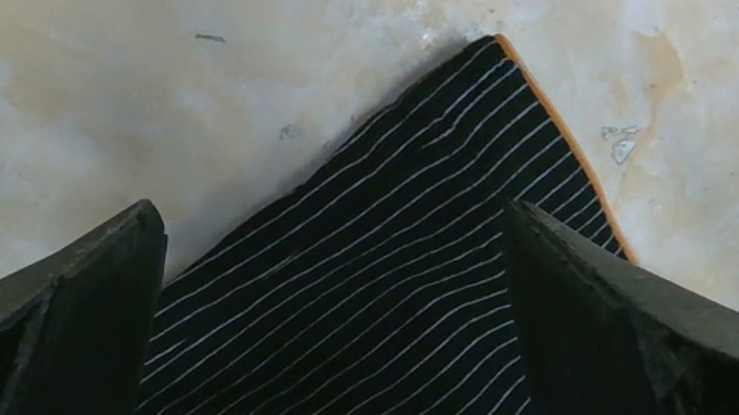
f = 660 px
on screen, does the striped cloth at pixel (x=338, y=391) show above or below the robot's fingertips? Below.
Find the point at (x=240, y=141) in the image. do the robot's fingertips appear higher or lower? Lower.
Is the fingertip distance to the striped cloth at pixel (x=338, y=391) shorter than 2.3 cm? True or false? False.
